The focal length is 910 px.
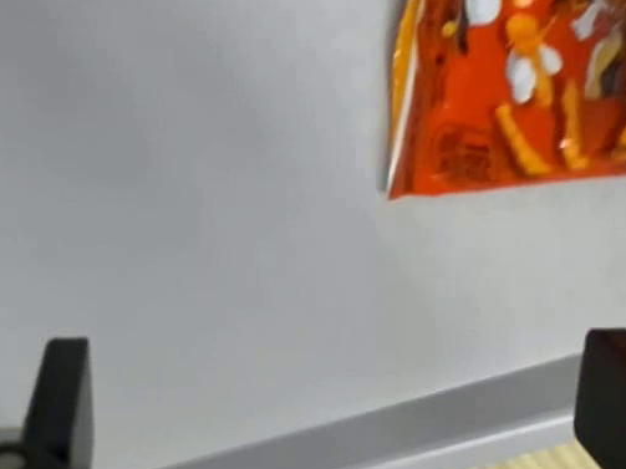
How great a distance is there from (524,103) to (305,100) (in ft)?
0.20

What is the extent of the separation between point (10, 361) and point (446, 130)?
5.65 inches

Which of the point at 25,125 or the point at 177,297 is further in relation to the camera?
the point at 177,297

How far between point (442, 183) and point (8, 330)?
0.436 feet

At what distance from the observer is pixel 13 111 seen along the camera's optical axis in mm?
242

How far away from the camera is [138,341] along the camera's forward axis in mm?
273

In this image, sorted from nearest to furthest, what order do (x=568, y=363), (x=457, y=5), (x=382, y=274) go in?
(x=457, y=5) < (x=382, y=274) < (x=568, y=363)

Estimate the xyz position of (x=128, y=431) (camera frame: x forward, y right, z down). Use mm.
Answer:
(283, -59, 63)

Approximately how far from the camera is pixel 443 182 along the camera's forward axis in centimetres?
25.1

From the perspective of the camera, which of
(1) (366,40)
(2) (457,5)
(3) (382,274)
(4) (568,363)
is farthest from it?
(4) (568,363)

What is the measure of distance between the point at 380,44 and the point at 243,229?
0.06 meters

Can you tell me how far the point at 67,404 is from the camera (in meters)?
0.12

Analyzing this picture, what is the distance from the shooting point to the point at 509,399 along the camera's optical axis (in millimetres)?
297

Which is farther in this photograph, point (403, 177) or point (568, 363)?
point (568, 363)

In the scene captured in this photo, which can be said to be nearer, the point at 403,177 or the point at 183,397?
the point at 403,177

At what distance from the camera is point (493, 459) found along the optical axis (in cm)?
29.4

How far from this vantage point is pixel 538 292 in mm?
293

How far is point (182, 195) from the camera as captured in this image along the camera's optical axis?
0.853 feet

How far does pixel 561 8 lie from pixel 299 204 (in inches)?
3.46

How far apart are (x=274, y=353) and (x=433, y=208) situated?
65 millimetres

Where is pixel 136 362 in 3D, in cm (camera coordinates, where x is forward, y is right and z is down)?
(27.5, -5.5, 4.0)

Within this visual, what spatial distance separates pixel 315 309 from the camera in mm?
280

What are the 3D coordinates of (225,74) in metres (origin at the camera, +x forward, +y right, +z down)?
(0.250, -0.024, -0.044)
